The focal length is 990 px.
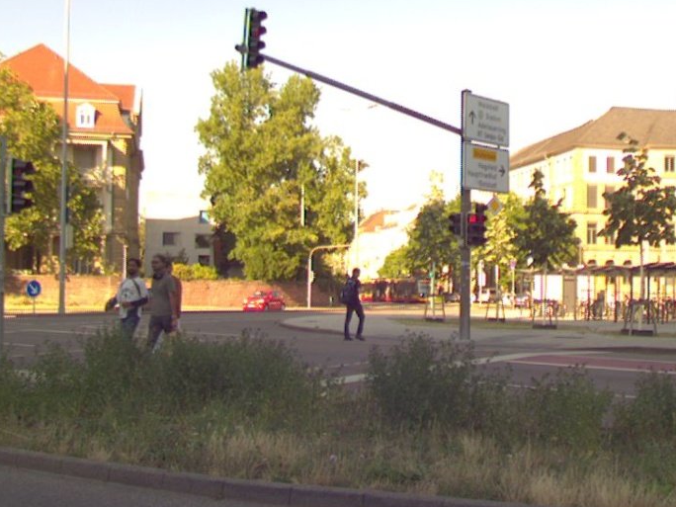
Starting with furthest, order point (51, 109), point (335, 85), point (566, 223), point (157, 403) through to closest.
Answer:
1. point (51, 109)
2. point (566, 223)
3. point (335, 85)
4. point (157, 403)

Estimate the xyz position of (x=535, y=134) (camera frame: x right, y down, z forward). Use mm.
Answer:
(5055, -2951, 25012)

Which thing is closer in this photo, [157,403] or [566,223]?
[157,403]

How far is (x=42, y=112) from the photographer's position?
77.4 m

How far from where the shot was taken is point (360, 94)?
21.3 meters

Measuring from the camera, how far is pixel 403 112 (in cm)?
2268

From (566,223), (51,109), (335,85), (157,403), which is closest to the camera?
(157,403)

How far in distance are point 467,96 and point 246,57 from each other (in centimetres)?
755

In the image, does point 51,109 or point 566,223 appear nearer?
point 566,223

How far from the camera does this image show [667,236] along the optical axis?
27686mm

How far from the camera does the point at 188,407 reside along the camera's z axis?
10433 millimetres

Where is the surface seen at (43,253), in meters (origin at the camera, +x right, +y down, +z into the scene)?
(-22.64, -0.01, 77.24)

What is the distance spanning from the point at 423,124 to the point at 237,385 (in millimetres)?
14314

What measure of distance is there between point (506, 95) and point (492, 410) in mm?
17770

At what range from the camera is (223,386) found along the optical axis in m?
10.4

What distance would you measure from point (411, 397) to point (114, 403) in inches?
126

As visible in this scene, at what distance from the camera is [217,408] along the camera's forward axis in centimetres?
935

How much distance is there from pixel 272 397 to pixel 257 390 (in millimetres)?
372

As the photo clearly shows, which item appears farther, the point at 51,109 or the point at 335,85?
the point at 51,109

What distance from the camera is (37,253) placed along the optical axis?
7712cm

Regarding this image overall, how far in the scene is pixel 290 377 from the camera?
10205mm

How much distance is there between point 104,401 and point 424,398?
3.40 meters

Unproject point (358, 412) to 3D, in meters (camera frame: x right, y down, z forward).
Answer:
(0.22, 1.59, 10.16)
